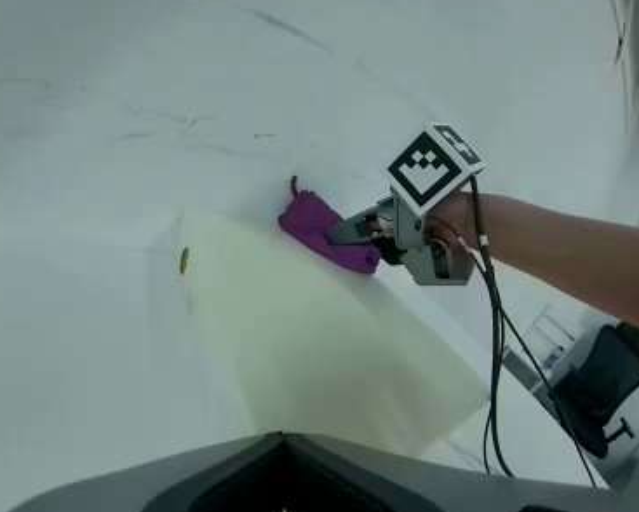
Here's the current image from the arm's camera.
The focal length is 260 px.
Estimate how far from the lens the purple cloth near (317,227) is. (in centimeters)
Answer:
Its depth is about 37.4 cm.
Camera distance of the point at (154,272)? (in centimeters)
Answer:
Its depth is about 27.4 cm.
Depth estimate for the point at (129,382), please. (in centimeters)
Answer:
It's about 14.9 cm away.
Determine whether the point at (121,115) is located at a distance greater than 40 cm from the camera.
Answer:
no
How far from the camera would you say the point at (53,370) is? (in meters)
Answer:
Maybe 0.120 m.
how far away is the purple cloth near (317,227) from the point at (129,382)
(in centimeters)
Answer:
The distance is about 29.4 cm.
